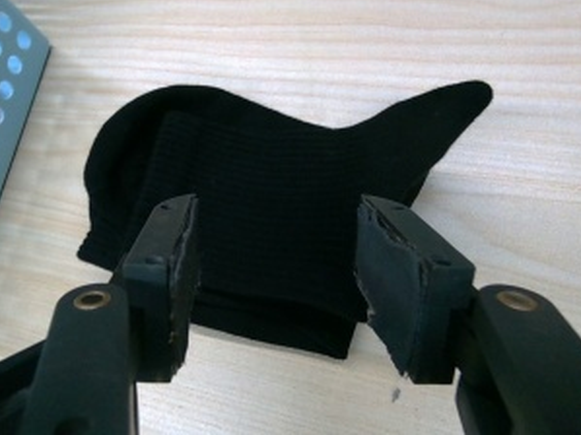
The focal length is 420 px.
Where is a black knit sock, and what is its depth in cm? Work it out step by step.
Position in the image: (278, 173)
Opposite edges: (283, 118), (286, 345)
Size in pixels = sqrt((286 - 283)**2 + (345 - 118)**2) = 227 px
Actual size ~ 10.2 cm
Distance = focal length * actual size / size in pixels = 420 * 10.2 / 227 = 18.9 cm
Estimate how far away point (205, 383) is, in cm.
18.3
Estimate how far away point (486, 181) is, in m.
0.179
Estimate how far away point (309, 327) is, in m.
0.175
